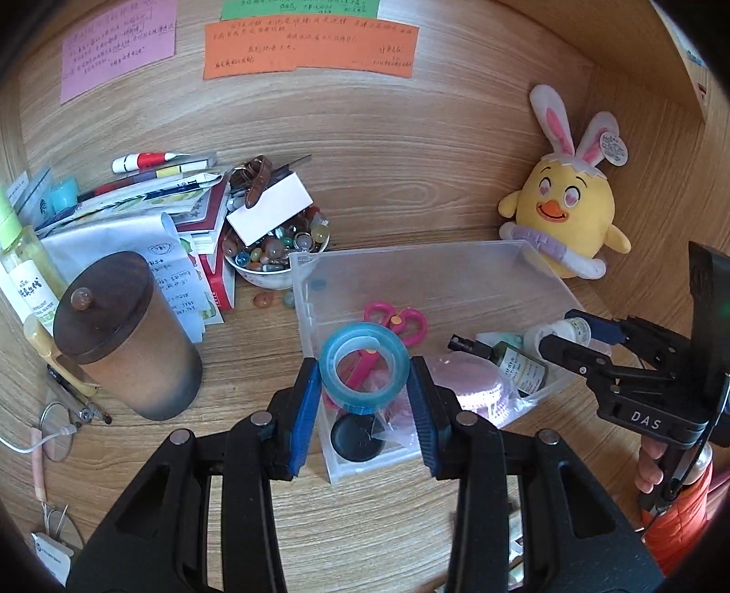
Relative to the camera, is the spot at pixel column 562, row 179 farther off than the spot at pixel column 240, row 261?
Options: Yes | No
Yes

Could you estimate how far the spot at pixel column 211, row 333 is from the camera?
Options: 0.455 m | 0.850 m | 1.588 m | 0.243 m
0.243 m

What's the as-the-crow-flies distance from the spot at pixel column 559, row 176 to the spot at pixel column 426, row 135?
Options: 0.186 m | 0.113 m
0.186 m

